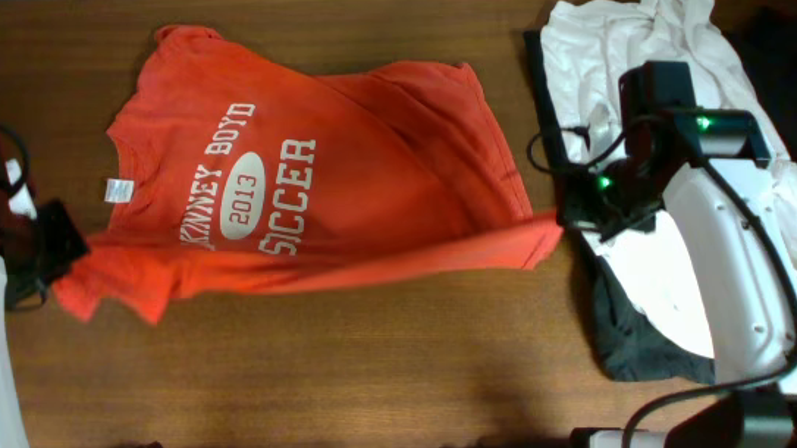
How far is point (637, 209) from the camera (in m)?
0.650
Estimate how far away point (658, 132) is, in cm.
53.8
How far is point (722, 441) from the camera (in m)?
0.417
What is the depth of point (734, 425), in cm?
40.5
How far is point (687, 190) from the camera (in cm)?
50.9
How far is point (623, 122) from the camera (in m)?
0.638
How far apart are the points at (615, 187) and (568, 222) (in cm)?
6.3
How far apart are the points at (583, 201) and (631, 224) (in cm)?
5.7
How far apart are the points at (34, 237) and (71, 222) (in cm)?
5.6
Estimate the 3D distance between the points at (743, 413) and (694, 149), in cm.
20.2
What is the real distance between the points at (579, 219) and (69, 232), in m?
0.503
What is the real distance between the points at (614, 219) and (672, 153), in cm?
16.9
